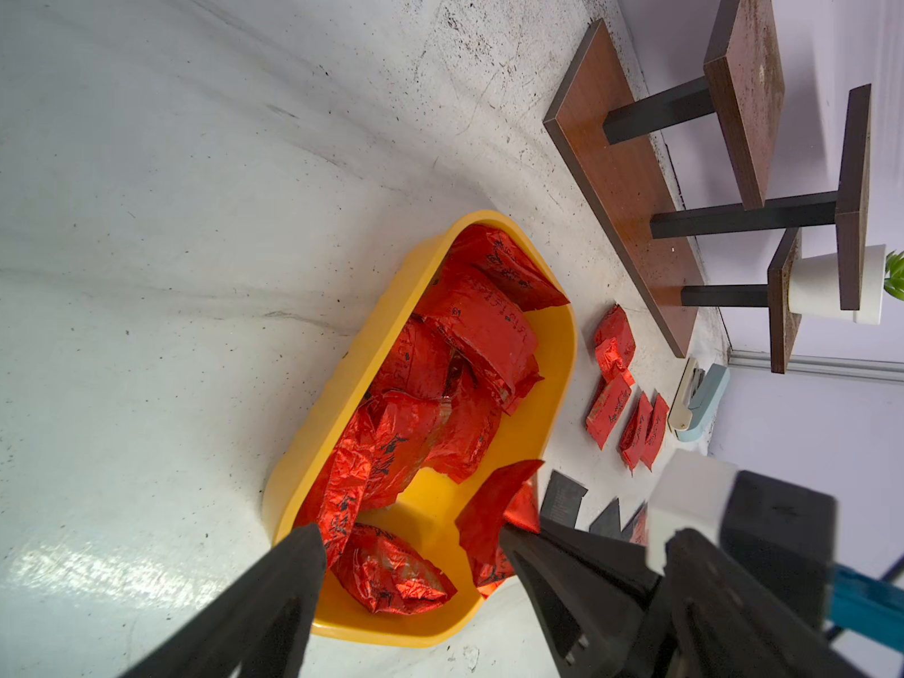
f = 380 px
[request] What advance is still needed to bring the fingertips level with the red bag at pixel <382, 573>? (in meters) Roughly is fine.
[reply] 0.08
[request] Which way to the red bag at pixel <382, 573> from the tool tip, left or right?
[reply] left
